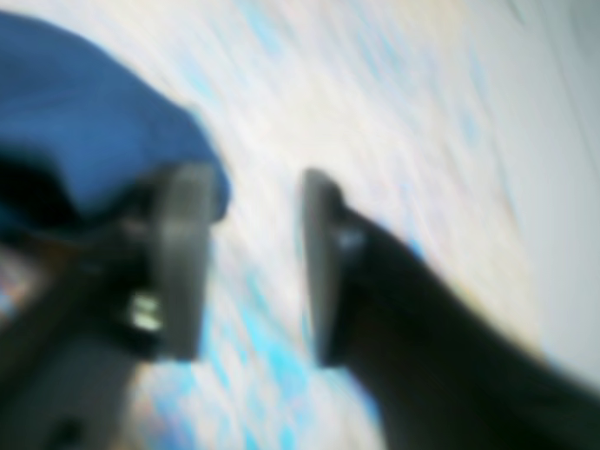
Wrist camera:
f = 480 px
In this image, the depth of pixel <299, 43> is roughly 36.2 centimeters.
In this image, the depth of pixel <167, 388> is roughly 25.9 centimeters.
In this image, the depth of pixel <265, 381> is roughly 27.5 centimeters.
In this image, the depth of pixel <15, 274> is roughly 21.8 centimeters.
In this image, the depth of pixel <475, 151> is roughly 37.0 centimeters.
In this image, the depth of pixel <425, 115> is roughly 36.9 centimeters.
